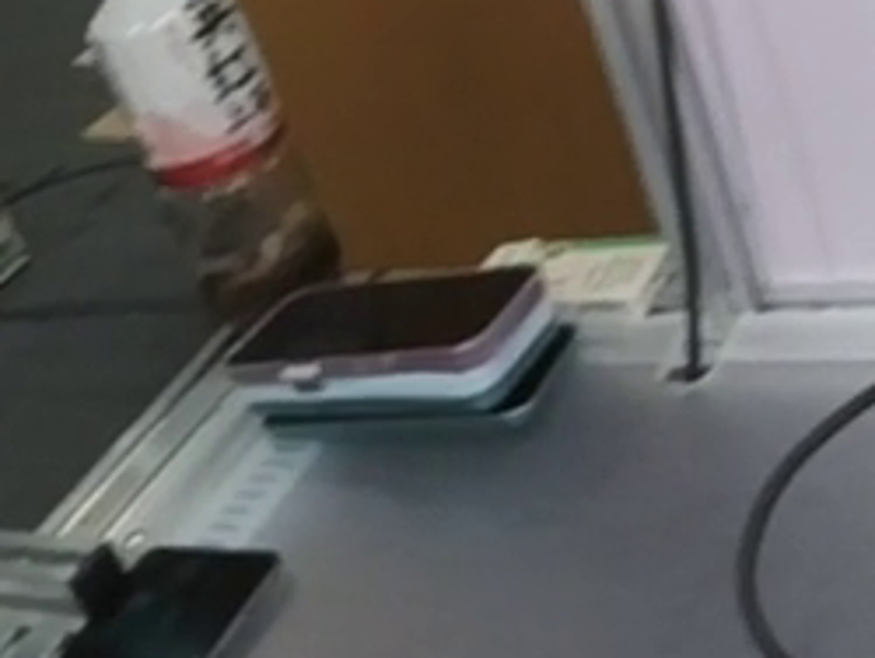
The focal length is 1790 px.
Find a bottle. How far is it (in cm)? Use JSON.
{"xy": [169, 40], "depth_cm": 83.5}
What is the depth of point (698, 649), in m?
0.618
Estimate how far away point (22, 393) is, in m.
2.644
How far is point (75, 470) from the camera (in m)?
2.403
